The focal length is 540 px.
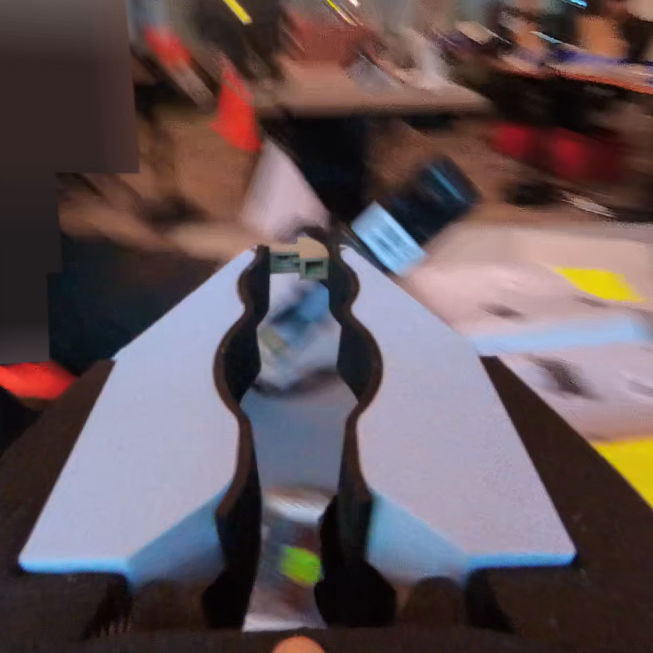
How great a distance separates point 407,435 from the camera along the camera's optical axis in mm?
81

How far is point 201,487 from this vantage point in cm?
7.3

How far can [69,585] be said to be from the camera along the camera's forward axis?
62 millimetres

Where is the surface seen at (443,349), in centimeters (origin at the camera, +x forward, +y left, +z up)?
(9.8, -2.1, -0.4)

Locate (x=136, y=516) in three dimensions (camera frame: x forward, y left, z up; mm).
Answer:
(69, 25, -24)

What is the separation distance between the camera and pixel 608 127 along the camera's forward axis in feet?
12.394

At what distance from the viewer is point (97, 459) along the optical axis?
0.076 m

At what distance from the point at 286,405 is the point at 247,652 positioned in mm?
370

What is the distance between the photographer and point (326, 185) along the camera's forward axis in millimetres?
2038

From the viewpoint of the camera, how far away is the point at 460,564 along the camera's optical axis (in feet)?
0.215

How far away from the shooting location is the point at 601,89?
3199 millimetres

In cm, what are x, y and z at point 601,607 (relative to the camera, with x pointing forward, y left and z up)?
(6.2, -3.0, -3.1)

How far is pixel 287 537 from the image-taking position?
0.302m
